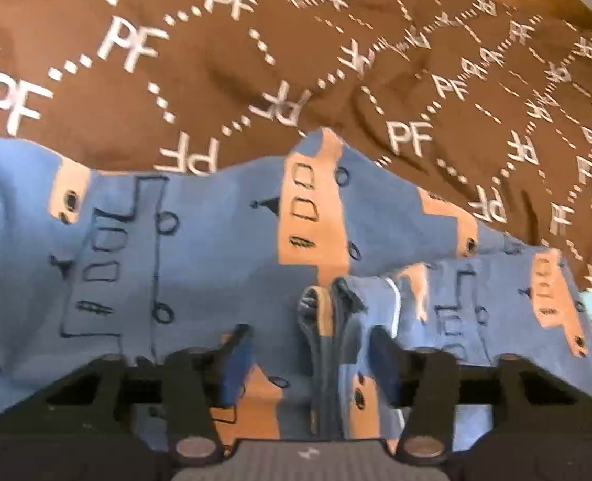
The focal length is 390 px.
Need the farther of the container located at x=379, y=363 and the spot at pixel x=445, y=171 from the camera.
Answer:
no container visible
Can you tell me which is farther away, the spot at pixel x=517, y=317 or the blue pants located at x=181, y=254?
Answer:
the spot at pixel x=517, y=317
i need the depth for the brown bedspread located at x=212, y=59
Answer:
roughly 19.5 cm
